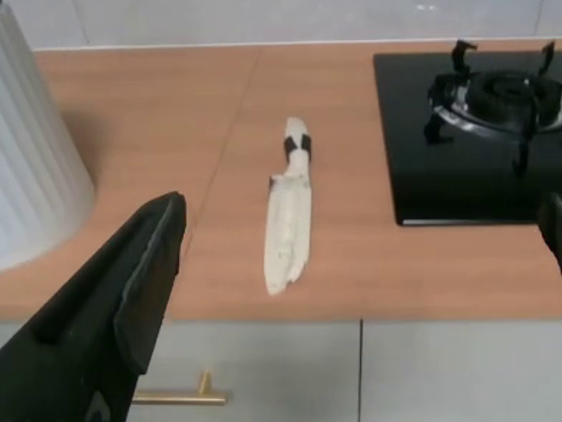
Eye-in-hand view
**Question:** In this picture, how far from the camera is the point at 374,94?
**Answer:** The camera is 25.1 inches from the point at 374,94.

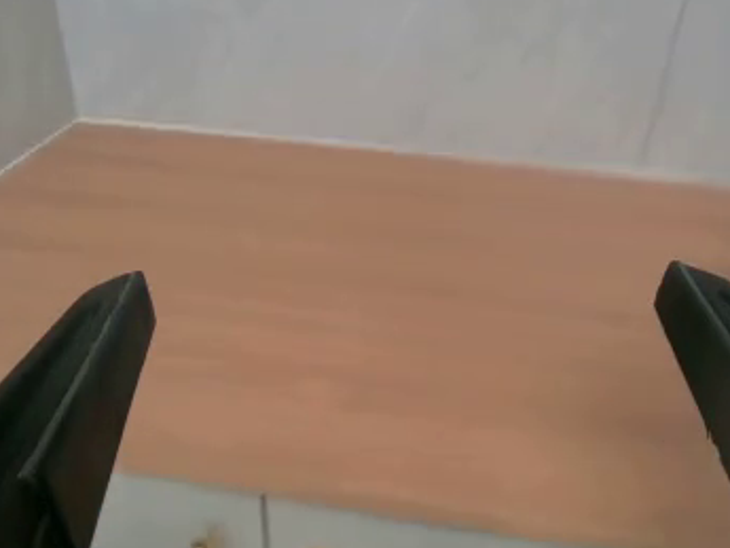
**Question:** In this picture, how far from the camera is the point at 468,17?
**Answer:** The camera is 33.7 inches from the point at 468,17.

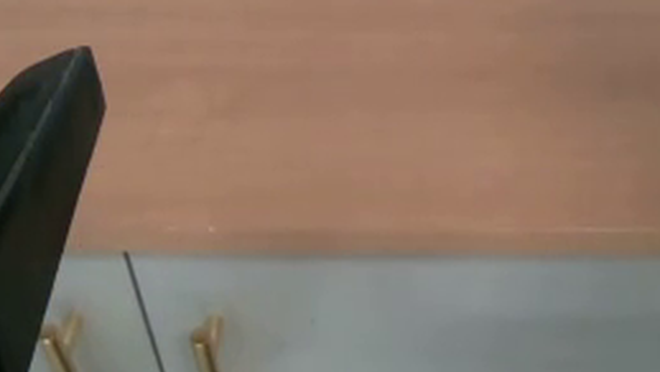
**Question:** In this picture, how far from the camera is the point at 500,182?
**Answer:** The camera is 16.0 inches from the point at 500,182.

